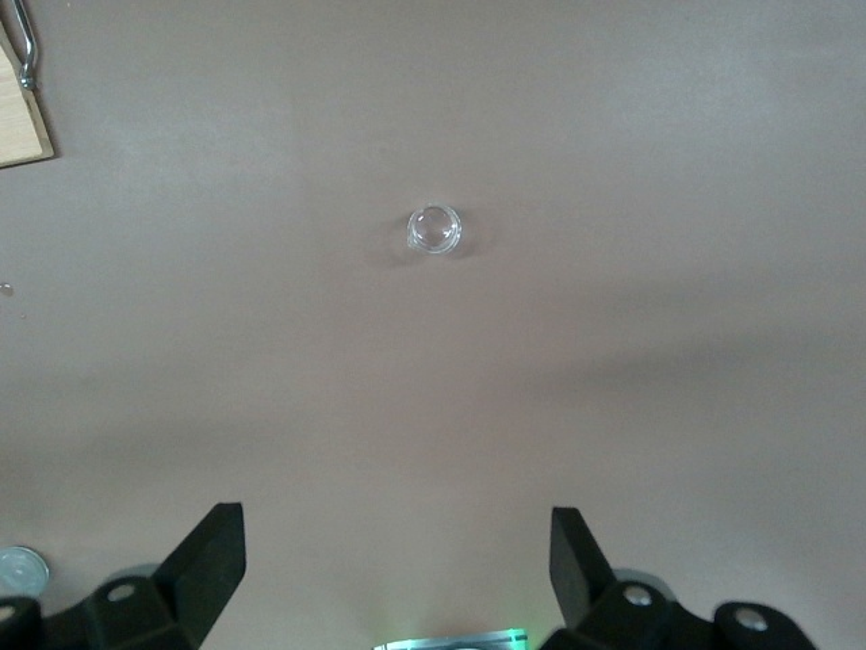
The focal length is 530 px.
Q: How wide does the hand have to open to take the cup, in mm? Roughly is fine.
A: 55 mm, roughly.
